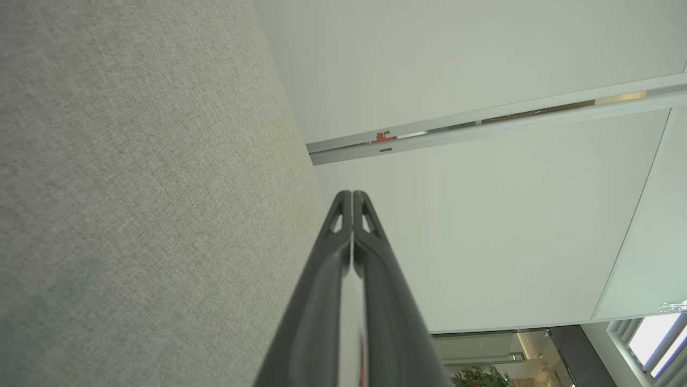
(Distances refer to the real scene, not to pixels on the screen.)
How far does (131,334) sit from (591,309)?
1.52m

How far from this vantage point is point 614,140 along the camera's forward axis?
0.67 metres

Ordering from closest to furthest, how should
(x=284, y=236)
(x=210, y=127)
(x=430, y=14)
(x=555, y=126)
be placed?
1. (x=210, y=127)
2. (x=284, y=236)
3. (x=430, y=14)
4. (x=555, y=126)

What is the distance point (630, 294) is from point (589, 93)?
36.04 inches

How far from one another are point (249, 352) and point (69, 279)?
0.509 ft

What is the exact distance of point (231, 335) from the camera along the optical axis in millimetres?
206

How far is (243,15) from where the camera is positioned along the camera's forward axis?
0.30 m

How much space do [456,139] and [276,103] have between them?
55.6cm

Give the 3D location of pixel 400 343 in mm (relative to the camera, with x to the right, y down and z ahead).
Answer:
(12, 32, 53)

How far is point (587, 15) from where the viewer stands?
0.54 m

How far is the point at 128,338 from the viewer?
0.14 meters

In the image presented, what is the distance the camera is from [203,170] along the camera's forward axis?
7.90 inches

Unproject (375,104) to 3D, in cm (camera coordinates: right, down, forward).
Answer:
(8.6, -21.2, 69.4)

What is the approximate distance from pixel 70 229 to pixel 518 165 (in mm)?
897

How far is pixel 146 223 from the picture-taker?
0.505ft

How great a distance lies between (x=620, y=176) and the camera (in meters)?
0.72

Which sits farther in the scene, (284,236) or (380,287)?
(284,236)

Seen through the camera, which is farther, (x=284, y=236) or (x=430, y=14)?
(x=430, y=14)

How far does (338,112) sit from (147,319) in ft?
2.10

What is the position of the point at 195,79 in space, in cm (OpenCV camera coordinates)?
(-11.9, -8.4, 20.7)

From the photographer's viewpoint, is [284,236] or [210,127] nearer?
[210,127]

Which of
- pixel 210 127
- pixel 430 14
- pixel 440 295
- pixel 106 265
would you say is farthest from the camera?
pixel 440 295

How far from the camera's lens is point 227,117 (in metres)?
0.24
